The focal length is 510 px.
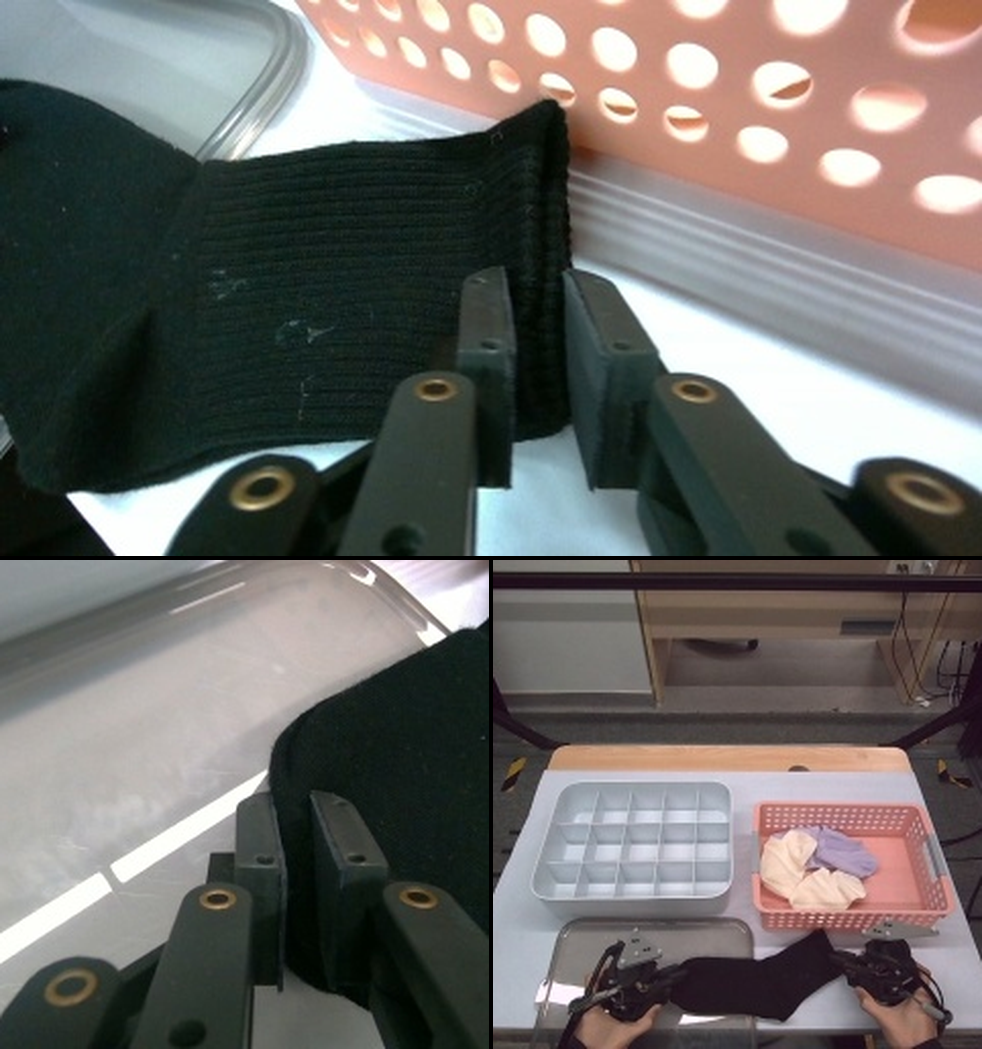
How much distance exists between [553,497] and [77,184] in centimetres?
18.0

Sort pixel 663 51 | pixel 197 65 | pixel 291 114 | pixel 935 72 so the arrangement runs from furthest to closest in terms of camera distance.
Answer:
pixel 197 65 → pixel 291 114 → pixel 663 51 → pixel 935 72

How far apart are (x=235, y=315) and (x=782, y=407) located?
114 mm

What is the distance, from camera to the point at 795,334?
10.2 centimetres

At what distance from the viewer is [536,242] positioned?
9.4 cm

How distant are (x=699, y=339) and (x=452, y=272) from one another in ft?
0.18

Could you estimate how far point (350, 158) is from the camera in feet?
0.39

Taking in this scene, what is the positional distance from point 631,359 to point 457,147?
0.227ft

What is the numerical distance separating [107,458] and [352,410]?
0.05m

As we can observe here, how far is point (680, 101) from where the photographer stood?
9.7cm

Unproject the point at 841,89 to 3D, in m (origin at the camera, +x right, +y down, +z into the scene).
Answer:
(0.054, -0.029, 0.077)

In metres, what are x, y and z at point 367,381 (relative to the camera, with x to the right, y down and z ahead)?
(-0.023, 0.020, 0.096)

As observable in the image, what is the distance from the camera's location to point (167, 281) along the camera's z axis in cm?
12.3

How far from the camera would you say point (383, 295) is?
0.336ft

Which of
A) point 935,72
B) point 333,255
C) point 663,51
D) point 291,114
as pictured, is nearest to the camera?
point 935,72

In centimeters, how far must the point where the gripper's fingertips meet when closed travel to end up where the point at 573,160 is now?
4.5

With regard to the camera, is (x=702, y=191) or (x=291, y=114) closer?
(x=702, y=191)

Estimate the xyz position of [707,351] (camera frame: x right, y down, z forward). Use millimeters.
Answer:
(45, 15, 105)

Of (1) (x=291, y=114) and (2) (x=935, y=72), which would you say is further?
(1) (x=291, y=114)

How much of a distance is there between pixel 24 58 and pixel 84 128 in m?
0.11

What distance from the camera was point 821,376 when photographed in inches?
3.82

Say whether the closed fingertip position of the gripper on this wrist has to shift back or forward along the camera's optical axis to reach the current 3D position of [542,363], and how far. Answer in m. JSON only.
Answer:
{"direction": "back", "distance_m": 0.022}

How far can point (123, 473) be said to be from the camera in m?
0.10

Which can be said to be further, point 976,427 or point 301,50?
point 301,50

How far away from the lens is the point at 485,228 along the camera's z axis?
104 mm

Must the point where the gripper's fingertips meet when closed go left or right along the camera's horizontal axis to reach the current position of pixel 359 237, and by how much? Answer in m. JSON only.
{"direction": "left", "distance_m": 0.037}

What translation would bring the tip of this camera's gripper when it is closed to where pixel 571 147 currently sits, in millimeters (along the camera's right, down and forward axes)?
(13, -41, 21)
